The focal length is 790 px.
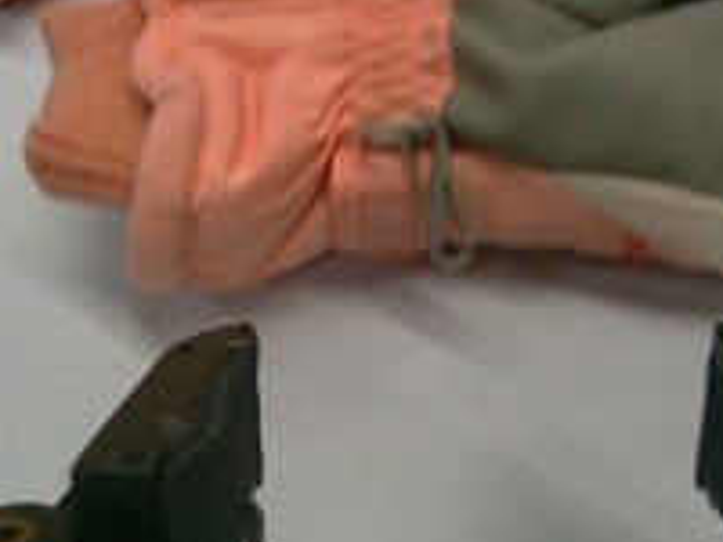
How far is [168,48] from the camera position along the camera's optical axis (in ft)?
0.52

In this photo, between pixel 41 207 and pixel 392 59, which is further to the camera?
pixel 41 207

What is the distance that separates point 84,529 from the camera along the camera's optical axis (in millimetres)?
68

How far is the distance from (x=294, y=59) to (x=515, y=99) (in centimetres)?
4.3

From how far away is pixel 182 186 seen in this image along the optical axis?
14.5 cm

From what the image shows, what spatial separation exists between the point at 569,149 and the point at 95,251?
0.11 m

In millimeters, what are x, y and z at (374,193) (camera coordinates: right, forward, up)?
(3, 152, 15)

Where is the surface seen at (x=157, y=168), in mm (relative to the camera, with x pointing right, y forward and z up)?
(-36, 145, 18)

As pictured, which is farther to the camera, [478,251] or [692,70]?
[478,251]

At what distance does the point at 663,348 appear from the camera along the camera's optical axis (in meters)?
0.16

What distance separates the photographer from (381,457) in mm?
152

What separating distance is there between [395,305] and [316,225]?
2.6cm

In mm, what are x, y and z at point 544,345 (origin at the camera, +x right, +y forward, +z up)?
(38, 160, -15)

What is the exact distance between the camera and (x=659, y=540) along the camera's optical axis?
0.443ft

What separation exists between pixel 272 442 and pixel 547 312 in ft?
0.21

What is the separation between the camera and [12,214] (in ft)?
0.66

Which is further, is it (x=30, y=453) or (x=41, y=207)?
(x=41, y=207)

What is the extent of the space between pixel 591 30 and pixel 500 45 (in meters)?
0.02

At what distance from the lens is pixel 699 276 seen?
0.539 ft

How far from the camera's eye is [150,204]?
0.479ft

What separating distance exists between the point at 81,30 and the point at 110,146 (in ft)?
0.11
